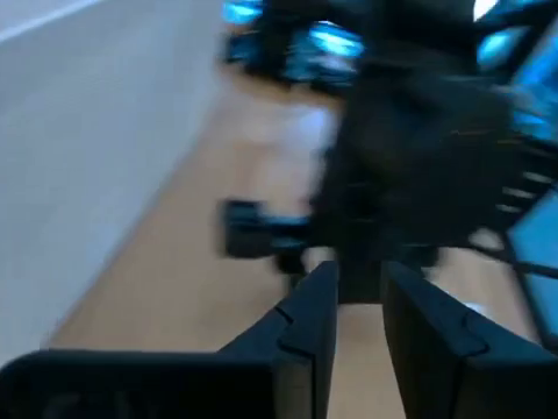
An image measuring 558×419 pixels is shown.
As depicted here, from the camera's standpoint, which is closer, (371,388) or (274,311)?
(274,311)

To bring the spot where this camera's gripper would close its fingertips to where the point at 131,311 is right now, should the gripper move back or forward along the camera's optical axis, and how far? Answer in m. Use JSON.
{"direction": "forward", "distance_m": 0.188}

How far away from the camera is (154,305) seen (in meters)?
0.304

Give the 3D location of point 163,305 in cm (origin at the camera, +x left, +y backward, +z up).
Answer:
(9.1, -30.6, -7.6)

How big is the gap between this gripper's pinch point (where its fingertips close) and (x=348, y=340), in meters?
0.237

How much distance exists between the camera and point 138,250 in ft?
1.098

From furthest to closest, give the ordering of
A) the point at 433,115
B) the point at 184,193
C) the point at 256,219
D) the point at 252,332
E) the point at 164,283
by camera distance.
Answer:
the point at 184,193 → the point at 164,283 → the point at 256,219 → the point at 433,115 → the point at 252,332

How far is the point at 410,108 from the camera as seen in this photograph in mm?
180

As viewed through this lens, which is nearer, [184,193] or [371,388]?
[371,388]

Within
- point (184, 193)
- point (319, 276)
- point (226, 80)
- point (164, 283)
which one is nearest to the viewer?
point (319, 276)

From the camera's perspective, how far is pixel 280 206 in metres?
0.419

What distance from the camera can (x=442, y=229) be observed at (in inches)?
7.61

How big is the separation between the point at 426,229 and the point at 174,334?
0.202 meters

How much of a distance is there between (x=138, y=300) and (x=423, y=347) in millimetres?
276

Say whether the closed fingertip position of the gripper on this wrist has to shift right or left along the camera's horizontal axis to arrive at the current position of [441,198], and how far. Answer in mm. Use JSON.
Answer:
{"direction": "right", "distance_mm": 62}

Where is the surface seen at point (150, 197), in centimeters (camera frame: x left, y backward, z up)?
(12.0, -36.8, 1.1)

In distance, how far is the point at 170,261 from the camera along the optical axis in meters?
0.336

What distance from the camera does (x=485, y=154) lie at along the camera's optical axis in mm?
169

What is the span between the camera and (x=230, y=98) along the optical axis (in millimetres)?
546

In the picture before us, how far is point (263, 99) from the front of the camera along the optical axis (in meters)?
0.568

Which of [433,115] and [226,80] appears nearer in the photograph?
[433,115]

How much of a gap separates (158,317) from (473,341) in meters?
0.277

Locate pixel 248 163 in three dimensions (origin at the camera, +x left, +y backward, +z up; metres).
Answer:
(0.036, -0.456, 0.055)

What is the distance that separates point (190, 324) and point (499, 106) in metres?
0.257

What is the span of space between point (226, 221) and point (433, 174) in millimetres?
137

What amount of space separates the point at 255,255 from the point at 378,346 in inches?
6.05

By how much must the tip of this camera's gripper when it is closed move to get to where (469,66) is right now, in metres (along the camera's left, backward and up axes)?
(-0.082, -0.085, 0.097)
